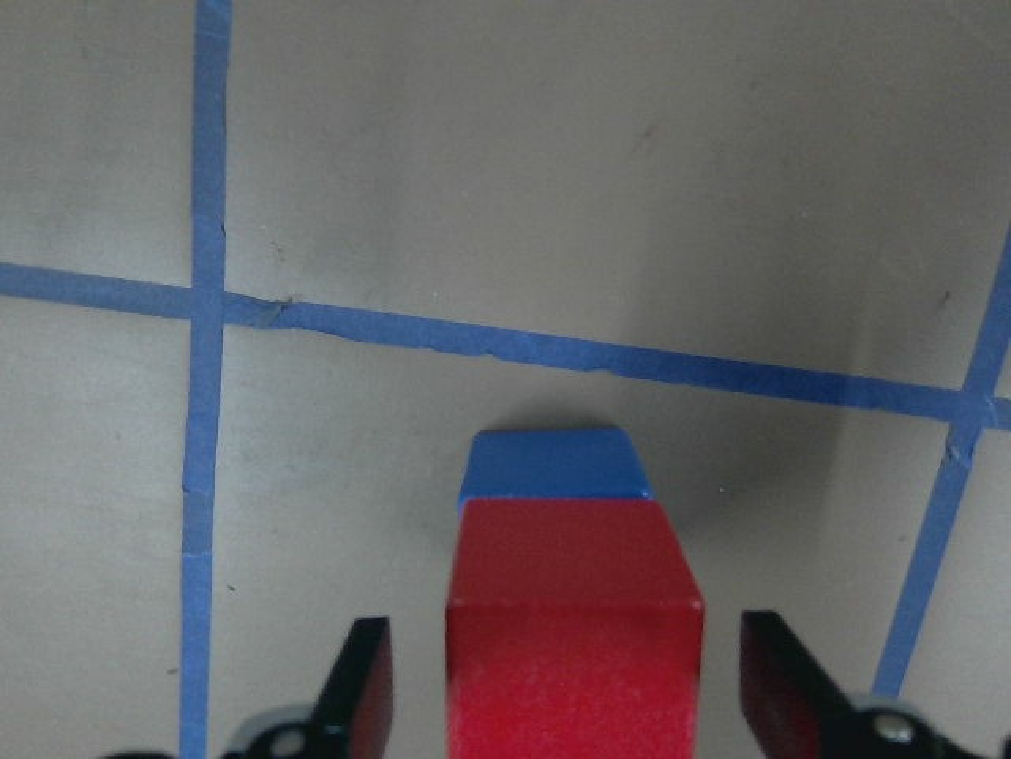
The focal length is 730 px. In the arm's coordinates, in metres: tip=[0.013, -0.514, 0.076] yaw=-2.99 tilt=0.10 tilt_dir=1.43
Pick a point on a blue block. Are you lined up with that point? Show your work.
Blue block: pixel (553, 467)
Where the gripper would land: (564, 649)
Gap right in the image: about 0.000 m
Gap up in the image: about 0.026 m
Image right, in the arm's axes = (cos(yaw), sin(yaw)) = (cos(-2.99), sin(-2.99)) = (-0.989, -0.151)
Image up, in the arm's axes = (-sin(yaw), cos(yaw)) = (0.151, -0.989)
Move = gap right * image right + gap up * image up = 0.000 * (-0.989, -0.151) + 0.026 * (0.151, -0.989) = (0.004, -0.026) m
Goal = tip + move = (0.013, -0.514) + (0.004, -0.026) = (0.017, -0.540) m
Distance to move = sqrt(0.004^2 + (-0.026)^2) = 0.026 m
Lined up (within 0.02 m)? 0.026 >= 0.02, so no
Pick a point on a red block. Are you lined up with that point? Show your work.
Red block: pixel (577, 633)
Where the gripper would land: (564, 649)
Gap right in the image: about 0.002 m
Gap up in the image: about 0.015 m
Image right, in the arm's axes = (cos(yaw), sin(yaw)) = (cos(-2.99), sin(-2.99)) = (-0.989, -0.151)
Image up, in the arm's axes = (-sin(yaw), cos(yaw)) = (0.151, -0.989)
Move = gap right * image right + gap up * image up = 0.002 * (-0.989, -0.151) + 0.015 * (0.151, -0.989) = (0.000, -0.015) m
Goal = tip + move = (0.013, -0.514) + (0.000, -0.015) = (0.013, -0.529) m
Distance to move = sqrt(0.000^2 + (-0.015)^2) = 0.015 m
Lined up (within 0.02 m)? 0.015 < 0.02, so yes
